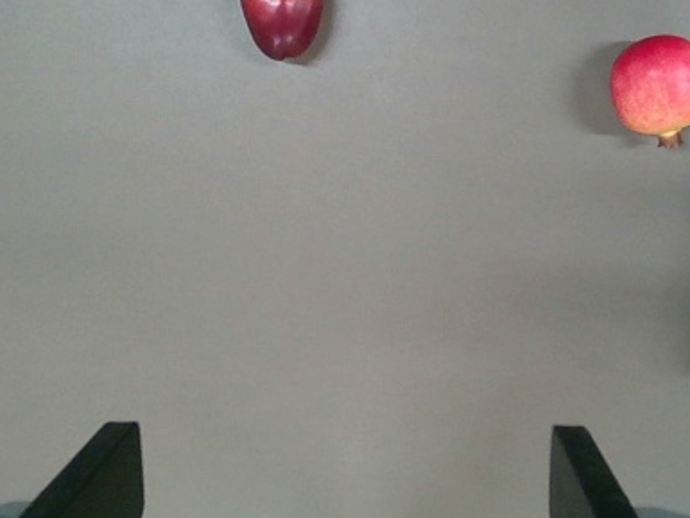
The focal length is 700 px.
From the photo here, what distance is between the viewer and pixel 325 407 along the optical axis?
694 mm

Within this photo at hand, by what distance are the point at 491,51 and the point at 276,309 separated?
31.2 cm

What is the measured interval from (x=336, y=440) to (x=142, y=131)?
1.151ft

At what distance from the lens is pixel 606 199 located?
590mm

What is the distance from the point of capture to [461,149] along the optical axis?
60.4cm

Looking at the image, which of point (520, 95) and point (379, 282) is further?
point (379, 282)

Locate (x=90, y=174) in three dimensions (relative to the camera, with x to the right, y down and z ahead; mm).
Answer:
(-245, -82, 680)

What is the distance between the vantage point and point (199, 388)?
715 mm

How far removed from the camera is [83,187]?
685mm

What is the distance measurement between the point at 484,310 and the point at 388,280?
9.3 cm

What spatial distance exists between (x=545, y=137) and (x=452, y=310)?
0.588 feet

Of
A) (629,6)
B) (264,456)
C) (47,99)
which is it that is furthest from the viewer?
(264,456)

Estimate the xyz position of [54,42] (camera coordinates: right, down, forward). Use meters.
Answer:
(-0.272, -0.204, 0.652)

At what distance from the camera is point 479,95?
589 mm

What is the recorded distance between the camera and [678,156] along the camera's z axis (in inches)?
22.38

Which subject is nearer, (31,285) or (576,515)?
(576,515)

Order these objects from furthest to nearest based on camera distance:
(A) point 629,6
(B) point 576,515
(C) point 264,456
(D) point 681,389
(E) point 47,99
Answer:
1. (C) point 264,456
2. (E) point 47,99
3. (D) point 681,389
4. (A) point 629,6
5. (B) point 576,515

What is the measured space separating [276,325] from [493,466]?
24.8 cm

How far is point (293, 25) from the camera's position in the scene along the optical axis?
0.558 m

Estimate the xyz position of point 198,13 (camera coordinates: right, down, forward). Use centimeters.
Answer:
(-13.3, -22.2, 61.9)

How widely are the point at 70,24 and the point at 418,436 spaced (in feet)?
1.671

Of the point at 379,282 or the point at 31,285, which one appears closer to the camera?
the point at 379,282

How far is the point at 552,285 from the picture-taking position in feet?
2.031
